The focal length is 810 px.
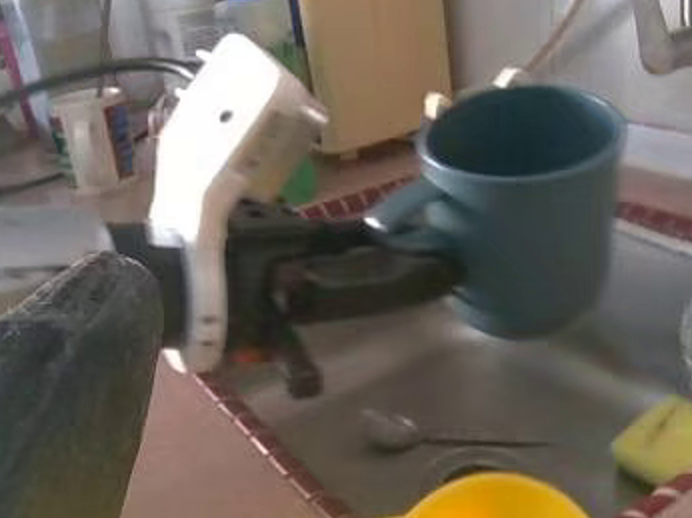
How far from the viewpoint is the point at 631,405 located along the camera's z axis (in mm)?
609

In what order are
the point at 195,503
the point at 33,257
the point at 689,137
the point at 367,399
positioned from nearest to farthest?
1. the point at 33,257
2. the point at 195,503
3. the point at 689,137
4. the point at 367,399

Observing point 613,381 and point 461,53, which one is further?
point 461,53

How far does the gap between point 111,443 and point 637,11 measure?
533 mm

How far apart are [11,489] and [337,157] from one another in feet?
2.42

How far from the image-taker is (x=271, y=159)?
0.919 ft

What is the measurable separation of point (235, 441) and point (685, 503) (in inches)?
7.96

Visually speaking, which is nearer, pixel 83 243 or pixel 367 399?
pixel 83 243

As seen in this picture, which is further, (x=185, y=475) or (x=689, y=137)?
(x=689, y=137)

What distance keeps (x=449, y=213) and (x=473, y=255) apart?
2.2cm

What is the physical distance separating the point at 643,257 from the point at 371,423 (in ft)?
0.81

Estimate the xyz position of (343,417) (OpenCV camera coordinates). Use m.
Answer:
(-0.003, 0.130, 0.662)

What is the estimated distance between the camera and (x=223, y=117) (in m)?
0.28

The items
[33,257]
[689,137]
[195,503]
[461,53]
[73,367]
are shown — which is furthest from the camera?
[461,53]

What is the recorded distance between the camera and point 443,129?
0.38 meters

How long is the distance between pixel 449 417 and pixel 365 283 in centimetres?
35.7

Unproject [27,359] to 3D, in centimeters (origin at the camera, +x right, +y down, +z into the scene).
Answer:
(-2.8, 0.9, 7.0)

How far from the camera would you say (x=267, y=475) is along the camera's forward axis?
0.36 metres

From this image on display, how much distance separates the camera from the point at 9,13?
37.02 inches

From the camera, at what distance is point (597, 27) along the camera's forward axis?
659 mm

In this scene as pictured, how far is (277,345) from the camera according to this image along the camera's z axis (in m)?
0.32

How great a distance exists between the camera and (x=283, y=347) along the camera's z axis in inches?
12.40

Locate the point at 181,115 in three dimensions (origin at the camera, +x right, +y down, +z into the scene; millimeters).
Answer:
(-61, -53, 296)
